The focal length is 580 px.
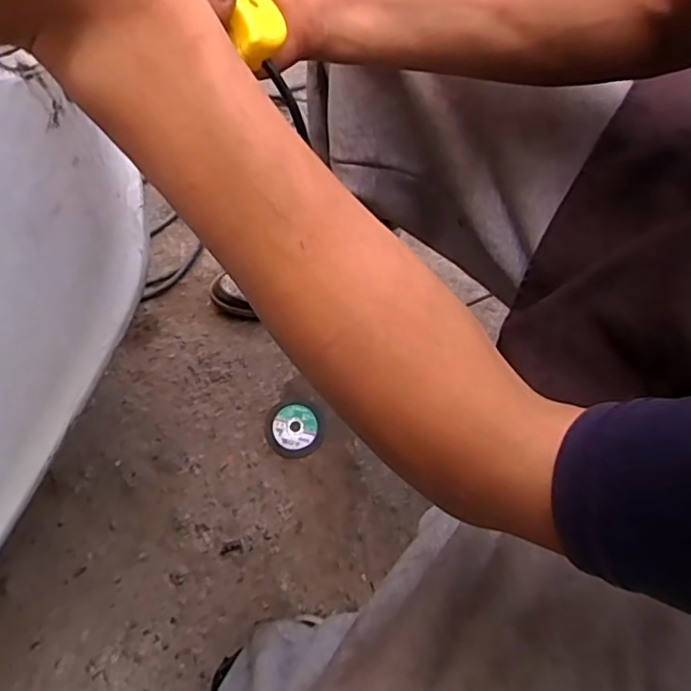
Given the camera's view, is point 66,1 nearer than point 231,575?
Yes

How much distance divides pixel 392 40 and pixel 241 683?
0.554 metres

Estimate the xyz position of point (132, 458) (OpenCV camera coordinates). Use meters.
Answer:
(-0.328, 0.174, 0.891)

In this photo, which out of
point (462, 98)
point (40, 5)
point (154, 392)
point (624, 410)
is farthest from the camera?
point (154, 392)

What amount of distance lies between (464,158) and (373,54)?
14.5cm

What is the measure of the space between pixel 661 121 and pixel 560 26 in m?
0.150

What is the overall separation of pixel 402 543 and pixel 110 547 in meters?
0.430

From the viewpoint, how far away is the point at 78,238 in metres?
0.452

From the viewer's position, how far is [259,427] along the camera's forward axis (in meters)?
0.894

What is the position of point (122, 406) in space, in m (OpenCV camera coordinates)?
(-0.354, 0.097, 0.917)

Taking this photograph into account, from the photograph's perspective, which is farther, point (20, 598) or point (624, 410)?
point (20, 598)

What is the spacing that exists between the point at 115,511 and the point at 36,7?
2.694 ft

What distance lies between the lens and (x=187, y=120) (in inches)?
7.46

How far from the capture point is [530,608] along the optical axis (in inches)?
13.11

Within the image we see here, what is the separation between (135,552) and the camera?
855mm

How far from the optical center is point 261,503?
2.821ft

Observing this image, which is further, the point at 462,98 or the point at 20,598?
the point at 20,598

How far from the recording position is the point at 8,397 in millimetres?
446

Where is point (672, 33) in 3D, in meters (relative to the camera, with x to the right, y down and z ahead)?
(0.201, -0.192, 0.356)

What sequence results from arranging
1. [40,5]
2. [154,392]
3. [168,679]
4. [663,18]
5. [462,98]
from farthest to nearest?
[154,392]
[168,679]
[462,98]
[663,18]
[40,5]

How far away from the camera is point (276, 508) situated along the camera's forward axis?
0.856 m

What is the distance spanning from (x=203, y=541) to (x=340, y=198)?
74.6 centimetres

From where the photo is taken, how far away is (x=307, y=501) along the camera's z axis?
2.819ft
